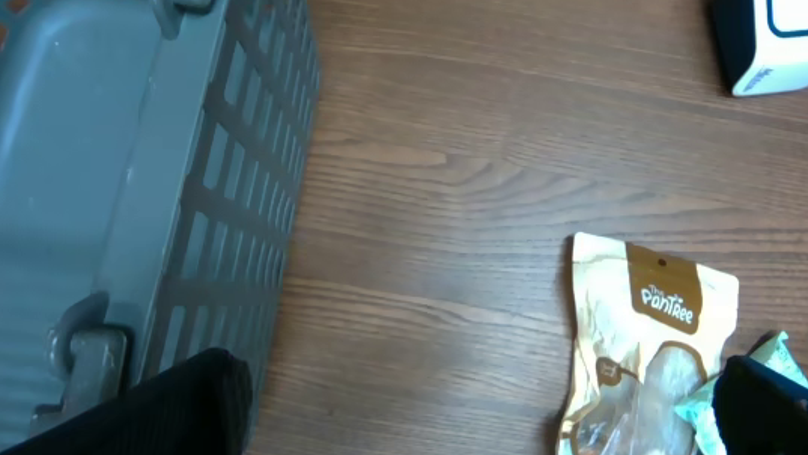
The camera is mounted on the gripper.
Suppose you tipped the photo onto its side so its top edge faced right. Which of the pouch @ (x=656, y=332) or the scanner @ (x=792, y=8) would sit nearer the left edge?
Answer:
The pouch.
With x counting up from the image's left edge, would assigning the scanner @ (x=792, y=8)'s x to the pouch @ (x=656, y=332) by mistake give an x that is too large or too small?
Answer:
Too large.
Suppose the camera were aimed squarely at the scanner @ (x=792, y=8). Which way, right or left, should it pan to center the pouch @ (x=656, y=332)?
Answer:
Left.
